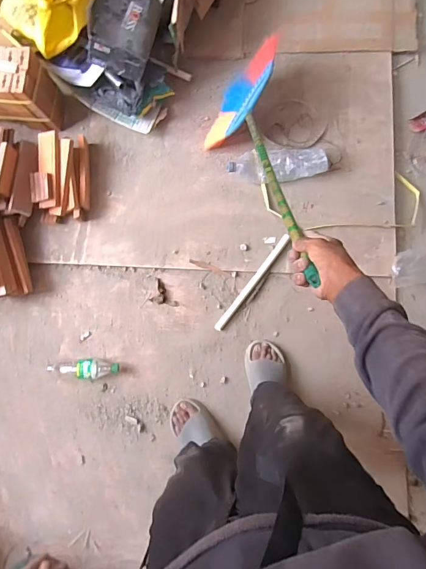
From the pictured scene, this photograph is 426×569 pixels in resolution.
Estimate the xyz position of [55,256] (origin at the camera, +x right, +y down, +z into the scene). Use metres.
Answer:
(-0.495, -0.090, 1.198)

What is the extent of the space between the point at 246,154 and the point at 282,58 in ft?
1.178

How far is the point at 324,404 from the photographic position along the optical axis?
47.08 inches

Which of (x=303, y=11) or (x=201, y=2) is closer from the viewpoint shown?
(x=201, y=2)

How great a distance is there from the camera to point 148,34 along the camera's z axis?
103.4 cm

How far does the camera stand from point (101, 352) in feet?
3.937

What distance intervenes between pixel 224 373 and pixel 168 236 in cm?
44.9

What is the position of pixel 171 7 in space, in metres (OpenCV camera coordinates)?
(-0.120, -0.789, 1.057)

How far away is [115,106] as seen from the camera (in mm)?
1159

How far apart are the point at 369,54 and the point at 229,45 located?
1.473ft

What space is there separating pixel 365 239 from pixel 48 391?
1.077m

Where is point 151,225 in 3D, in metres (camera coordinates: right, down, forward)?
(-0.194, -0.185, 1.202)

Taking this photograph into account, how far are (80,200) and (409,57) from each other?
1.134 m

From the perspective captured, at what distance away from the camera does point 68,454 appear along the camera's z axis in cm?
116.7

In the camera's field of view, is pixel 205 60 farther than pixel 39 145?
Yes

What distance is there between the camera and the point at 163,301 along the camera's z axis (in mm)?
1208

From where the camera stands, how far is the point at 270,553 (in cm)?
35.0

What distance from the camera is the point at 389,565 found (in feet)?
0.834

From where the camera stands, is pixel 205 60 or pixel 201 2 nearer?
pixel 201 2

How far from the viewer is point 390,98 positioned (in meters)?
1.225

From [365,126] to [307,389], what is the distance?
0.831 m
